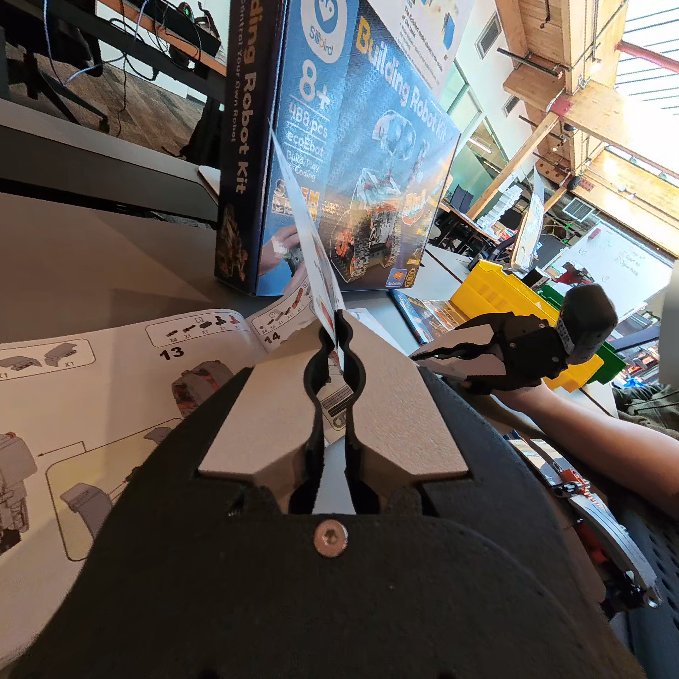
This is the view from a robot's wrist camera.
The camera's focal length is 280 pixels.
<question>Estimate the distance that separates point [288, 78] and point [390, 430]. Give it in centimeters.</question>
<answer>22.9 cm.</answer>
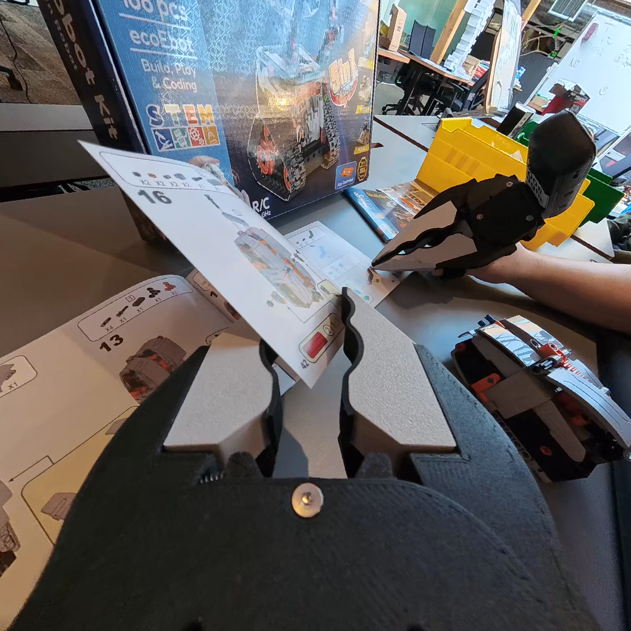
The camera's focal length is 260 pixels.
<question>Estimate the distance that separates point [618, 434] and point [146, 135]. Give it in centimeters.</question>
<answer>33.9 cm.</answer>
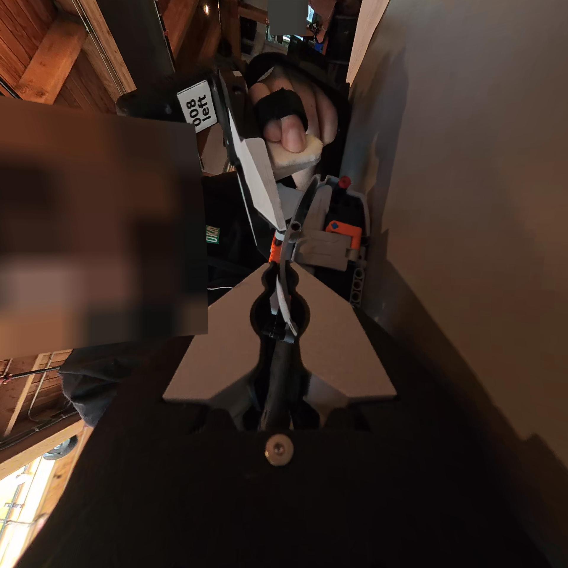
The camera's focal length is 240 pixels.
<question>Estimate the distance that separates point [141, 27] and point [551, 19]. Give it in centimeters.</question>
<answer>425.8 cm.</answer>
